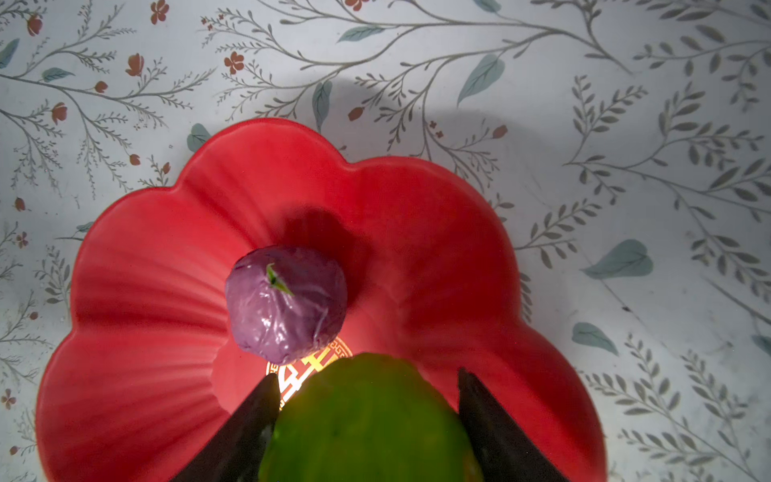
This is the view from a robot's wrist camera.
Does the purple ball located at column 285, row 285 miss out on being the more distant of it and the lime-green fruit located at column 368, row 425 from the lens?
no
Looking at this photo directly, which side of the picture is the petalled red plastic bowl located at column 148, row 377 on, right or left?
left
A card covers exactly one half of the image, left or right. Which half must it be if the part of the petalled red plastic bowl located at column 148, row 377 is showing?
right
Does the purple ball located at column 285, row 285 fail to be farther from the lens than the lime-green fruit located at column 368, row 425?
no
